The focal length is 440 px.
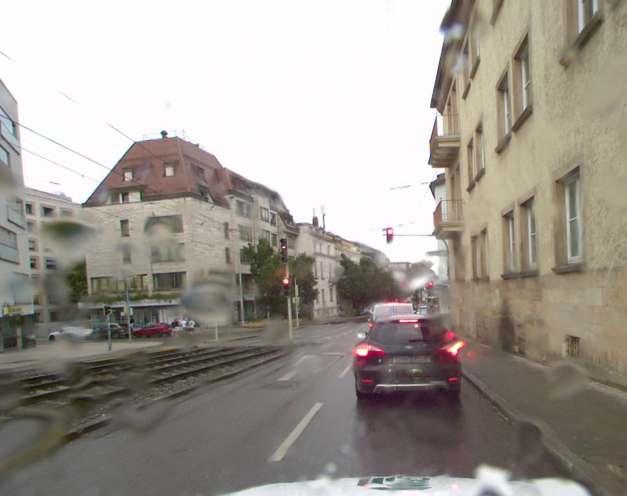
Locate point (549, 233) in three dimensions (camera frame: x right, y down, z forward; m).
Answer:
(5.08, -0.34, 8.95)

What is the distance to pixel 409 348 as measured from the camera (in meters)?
6.74

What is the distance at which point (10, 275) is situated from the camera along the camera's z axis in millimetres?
34629

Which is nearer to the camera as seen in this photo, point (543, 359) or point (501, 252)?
point (543, 359)

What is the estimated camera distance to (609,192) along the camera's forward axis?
6.42m

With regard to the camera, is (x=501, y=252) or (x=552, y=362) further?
(x=501, y=252)

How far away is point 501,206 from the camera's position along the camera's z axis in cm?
1305

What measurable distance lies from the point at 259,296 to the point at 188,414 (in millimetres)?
51095

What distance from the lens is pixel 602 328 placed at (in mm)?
6540

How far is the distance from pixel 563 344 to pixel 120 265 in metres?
54.2

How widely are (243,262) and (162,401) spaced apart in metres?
53.9

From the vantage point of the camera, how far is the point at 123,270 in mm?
55271

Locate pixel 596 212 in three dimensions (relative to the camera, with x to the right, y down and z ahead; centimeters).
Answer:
(470, -61, 683)

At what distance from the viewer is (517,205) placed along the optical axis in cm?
1142

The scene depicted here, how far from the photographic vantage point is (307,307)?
247 ft

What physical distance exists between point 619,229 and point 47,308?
85.7 meters

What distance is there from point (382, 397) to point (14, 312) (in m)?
34.5

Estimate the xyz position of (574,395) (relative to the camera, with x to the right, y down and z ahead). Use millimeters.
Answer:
(3854, 2119, 5800)

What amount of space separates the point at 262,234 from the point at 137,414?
59.2 metres

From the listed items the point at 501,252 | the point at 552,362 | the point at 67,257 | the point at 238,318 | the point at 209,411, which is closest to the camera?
the point at 209,411

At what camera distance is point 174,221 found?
53565 mm

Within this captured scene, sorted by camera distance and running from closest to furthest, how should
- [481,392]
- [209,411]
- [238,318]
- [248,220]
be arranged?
1. [481,392]
2. [209,411]
3. [238,318]
4. [248,220]
